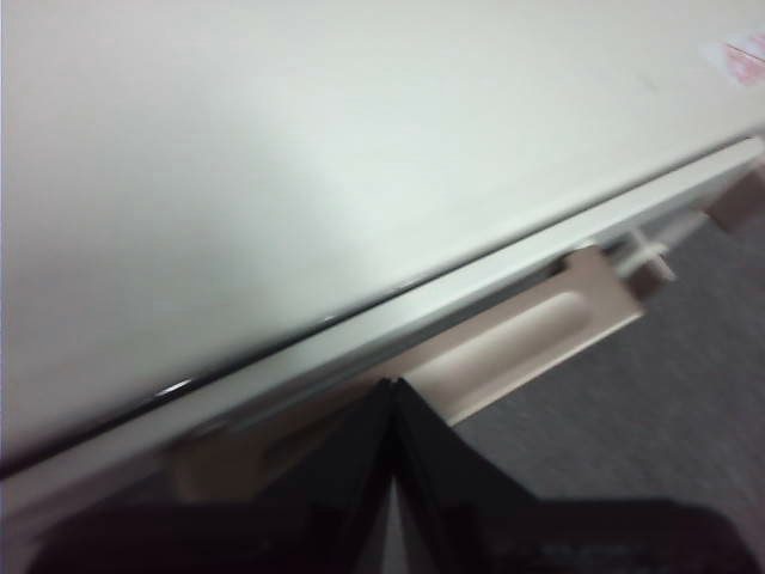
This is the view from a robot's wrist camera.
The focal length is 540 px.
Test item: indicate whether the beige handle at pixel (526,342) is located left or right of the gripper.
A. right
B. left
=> A
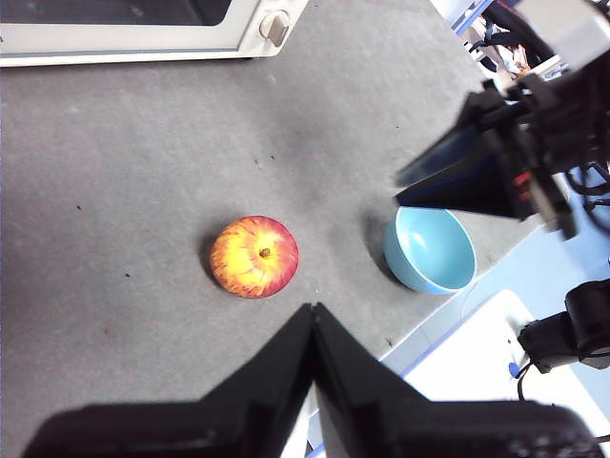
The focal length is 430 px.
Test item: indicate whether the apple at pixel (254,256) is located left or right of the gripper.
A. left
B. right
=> A
